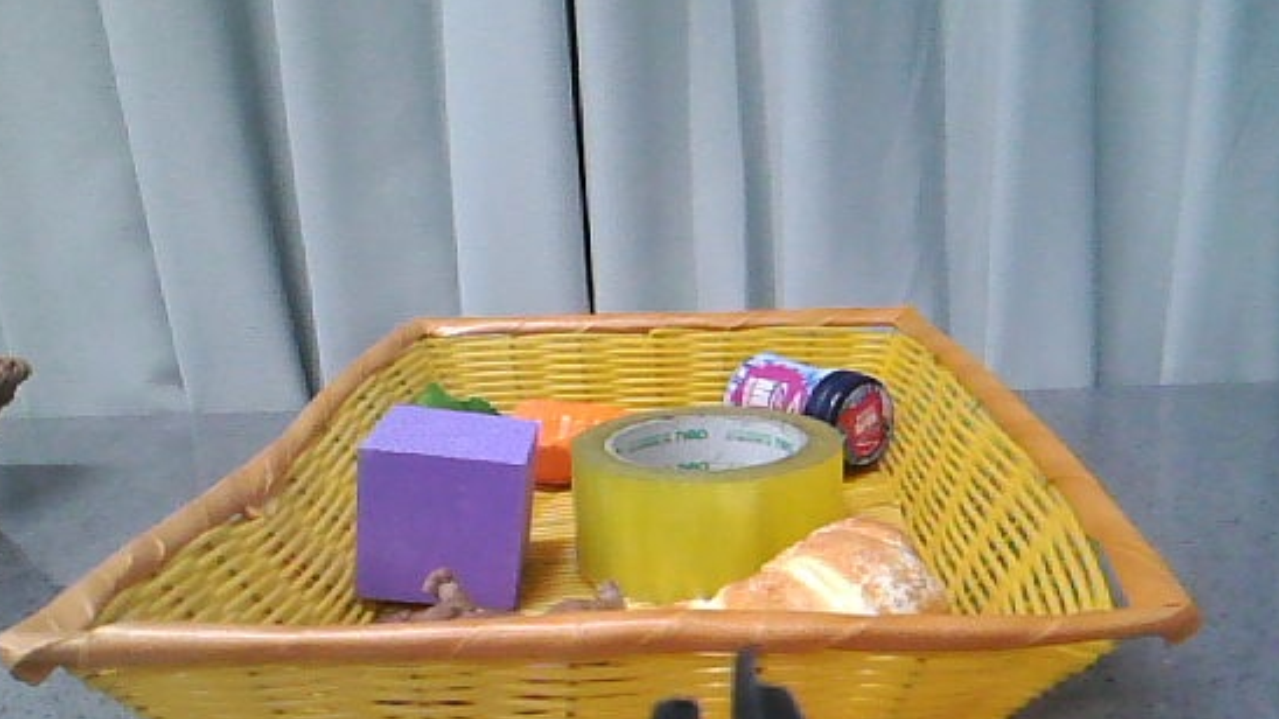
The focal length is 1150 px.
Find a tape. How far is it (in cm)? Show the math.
Location: (706, 496)
Endpoints: (576, 513), (844, 492)
Size in pixels = sqrt((844 - 576)^2 + (513 - 492)^2) = 269 px
Real size: about 10.3 cm
Depth = focal length * real size / size in pixels = 1150 * 10.3 / 269 = 44.0 cm
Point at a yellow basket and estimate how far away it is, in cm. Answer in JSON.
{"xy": [246, 601], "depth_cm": 37.0}
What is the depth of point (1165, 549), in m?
0.483
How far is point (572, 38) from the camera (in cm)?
72.1
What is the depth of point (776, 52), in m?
0.707
